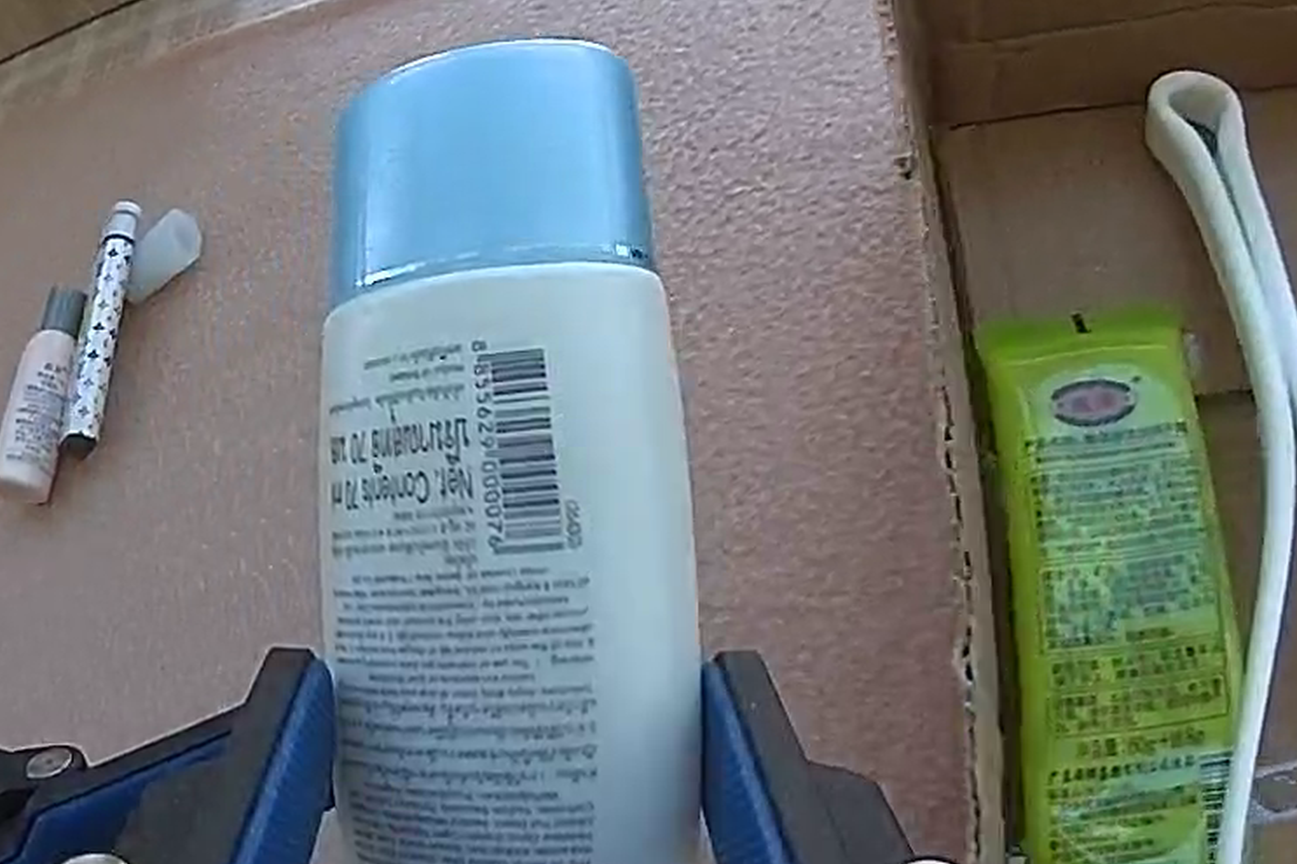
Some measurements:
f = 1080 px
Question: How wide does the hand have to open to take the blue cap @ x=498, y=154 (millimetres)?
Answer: Best guess: 38 mm.

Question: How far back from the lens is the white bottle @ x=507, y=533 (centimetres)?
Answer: Depth: 11.4 cm.

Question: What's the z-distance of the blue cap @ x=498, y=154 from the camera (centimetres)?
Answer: Estimated at 12.4 cm.

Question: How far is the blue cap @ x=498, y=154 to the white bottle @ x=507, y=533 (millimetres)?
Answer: Looks like 44 mm.

